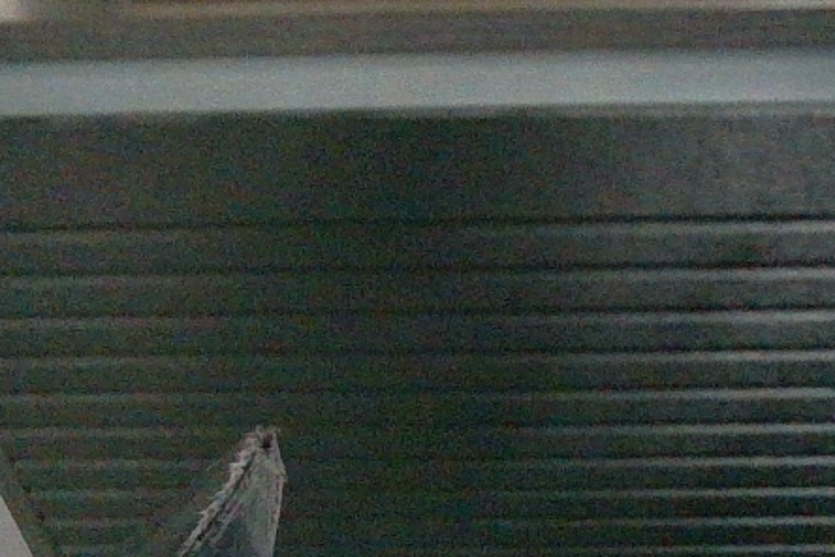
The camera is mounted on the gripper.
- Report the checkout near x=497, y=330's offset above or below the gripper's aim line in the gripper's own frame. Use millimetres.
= down by 123
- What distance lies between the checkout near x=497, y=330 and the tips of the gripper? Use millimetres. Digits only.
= 233
